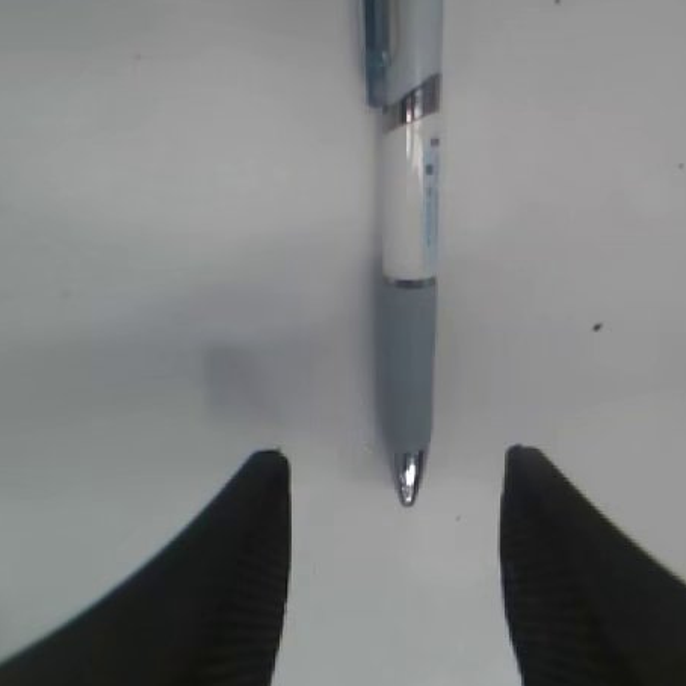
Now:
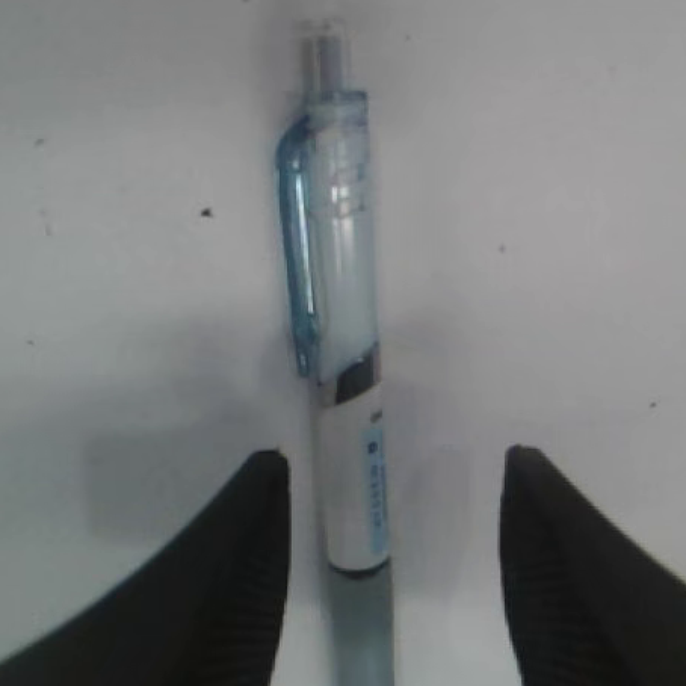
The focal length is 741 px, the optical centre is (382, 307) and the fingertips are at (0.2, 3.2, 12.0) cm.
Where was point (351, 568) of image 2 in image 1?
[403, 278]
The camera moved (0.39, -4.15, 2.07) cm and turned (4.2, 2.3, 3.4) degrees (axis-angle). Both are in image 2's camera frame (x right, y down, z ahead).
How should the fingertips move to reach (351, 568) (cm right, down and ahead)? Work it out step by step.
Same point in image 1: (403, 278)
Lens distortion: small
With the camera's turn undone = (403, 278) rotated by (-4.2, -2.3, -3.4) degrees = (373, 332)
Disparity in y = 332 - 568 = -236 px
Pixels from centre = 332 - 307 = 25 px
Depth = (focal length × move down - pixels from centre × move ahead) / disparity = (741 × (-4.15) - 25 × 2.07) / (-236) = (-3075.15 - 51.75) / (-236) = -3126.9 / (-236) = 13.2 cm
Right of the camera = (x - centre x) × depth / focal length = (351 - 382) × 13.2 / 741 = -0.6 cm
Down from the camera = (y - centre y) × depth / focal length = (568 - 307) × 13.2 / 741 = 4.6 cm
From the fingertips = (right, down, depth) - fingertips = (-0.6, 4.6, 13.2) - (0.2, 3.2, 12.0) = (-0.8, 1.4, 1.2) cm
Between the fingers? no
